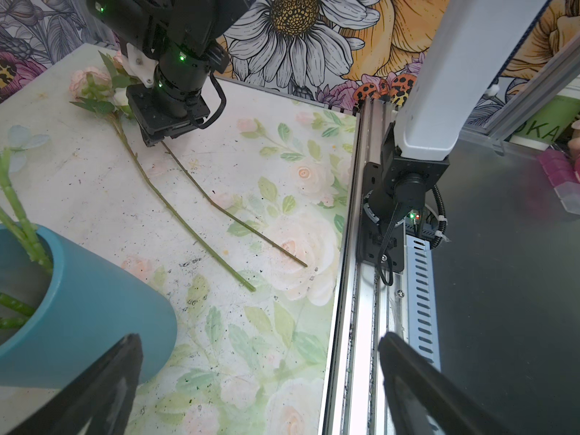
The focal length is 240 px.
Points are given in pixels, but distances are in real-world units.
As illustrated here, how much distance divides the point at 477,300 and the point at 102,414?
0.469 m

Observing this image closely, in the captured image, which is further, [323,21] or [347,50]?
[347,50]

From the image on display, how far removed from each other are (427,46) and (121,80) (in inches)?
23.94

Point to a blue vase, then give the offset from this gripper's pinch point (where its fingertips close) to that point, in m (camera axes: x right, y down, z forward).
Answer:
[91,301], offset (-0.107, -0.001, 0.038)

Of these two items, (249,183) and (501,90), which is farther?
(501,90)

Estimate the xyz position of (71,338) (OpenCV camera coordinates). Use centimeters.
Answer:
(-12.3, 6.4, 12.6)

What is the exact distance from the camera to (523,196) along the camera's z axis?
0.525m

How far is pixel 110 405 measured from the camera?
3.01 inches

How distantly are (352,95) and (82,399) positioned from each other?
68.3 cm

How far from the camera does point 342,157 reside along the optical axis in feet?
1.647

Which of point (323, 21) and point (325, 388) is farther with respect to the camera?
point (323, 21)

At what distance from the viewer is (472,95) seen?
25.0 centimetres

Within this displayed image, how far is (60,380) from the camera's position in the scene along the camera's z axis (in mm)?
140

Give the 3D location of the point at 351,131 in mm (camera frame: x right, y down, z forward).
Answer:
(130, -176, 545)

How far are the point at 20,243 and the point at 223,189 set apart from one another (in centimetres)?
29.6

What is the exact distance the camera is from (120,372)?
7.7 centimetres

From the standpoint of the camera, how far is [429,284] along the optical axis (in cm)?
39.8

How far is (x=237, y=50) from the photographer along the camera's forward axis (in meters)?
0.585
